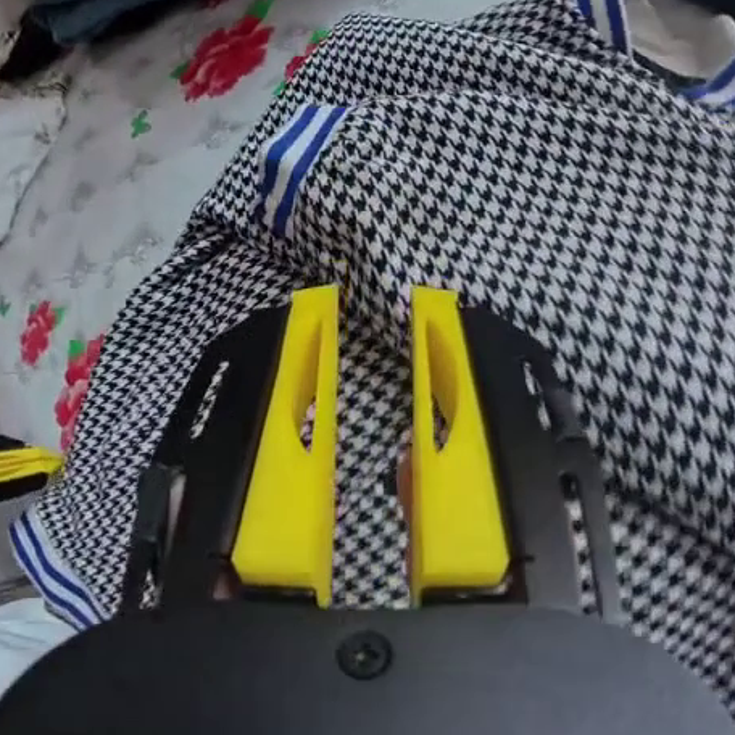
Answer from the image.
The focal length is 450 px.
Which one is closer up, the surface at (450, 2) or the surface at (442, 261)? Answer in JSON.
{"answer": "surface at (442, 261)"}
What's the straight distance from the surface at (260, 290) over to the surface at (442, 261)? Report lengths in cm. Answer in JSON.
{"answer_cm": 14.1}
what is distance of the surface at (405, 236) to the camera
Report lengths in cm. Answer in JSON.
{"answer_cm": 23.4}
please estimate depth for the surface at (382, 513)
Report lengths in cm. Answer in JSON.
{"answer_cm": 25.0}
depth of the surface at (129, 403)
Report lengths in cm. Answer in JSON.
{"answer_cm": 34.1}
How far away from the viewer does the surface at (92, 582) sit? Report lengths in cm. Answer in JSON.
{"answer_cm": 31.5}
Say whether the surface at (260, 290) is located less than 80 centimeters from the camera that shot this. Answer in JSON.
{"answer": true}
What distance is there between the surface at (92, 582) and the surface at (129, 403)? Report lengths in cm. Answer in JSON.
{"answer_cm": 15.8}
